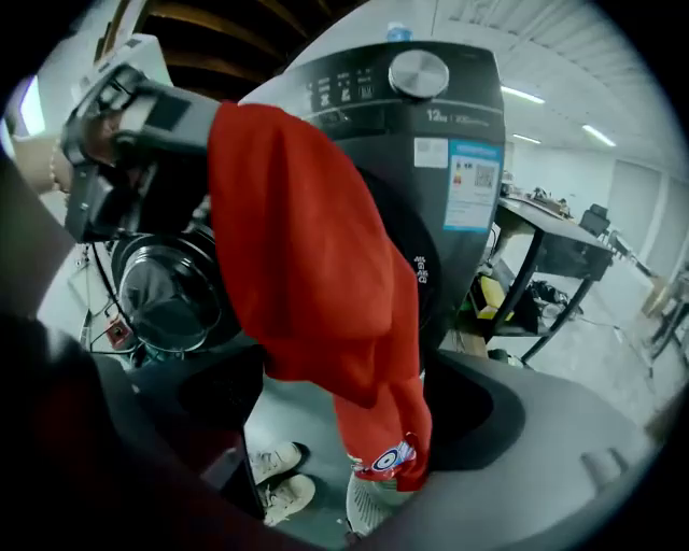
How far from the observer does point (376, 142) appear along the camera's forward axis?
6.11 inches

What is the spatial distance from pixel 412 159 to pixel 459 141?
0.182 ft

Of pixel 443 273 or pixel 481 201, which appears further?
pixel 443 273

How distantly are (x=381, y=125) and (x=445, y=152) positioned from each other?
7.5cm

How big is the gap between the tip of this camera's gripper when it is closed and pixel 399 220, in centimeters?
16.8

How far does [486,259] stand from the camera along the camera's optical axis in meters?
0.793

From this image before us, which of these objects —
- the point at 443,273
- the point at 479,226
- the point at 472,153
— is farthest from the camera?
the point at 443,273

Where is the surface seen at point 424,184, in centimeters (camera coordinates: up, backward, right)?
(9.7, -16.1, 9.2)

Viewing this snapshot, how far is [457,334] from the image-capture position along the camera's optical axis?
24.88 inches

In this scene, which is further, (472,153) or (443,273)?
(443,273)

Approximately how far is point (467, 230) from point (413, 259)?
82mm

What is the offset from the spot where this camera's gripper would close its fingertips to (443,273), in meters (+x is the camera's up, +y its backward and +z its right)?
(0.047, -0.107, 0.150)

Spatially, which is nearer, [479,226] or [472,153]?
[472,153]

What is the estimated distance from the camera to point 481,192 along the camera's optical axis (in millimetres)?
140

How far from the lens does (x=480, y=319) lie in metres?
0.644

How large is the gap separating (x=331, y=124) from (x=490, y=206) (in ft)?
0.698

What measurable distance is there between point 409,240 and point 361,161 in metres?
0.118

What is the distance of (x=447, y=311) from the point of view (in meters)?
0.251

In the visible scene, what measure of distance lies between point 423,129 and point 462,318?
85.7 centimetres

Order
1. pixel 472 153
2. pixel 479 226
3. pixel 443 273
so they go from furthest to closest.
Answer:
pixel 443 273
pixel 479 226
pixel 472 153

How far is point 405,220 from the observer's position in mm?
194

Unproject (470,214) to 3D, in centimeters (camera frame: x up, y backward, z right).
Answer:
(6.5, -15.7, 15.0)

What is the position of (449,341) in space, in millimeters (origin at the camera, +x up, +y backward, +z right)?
(-321, -612, 468)

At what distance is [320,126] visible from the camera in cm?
16.3

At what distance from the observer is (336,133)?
0.164 meters
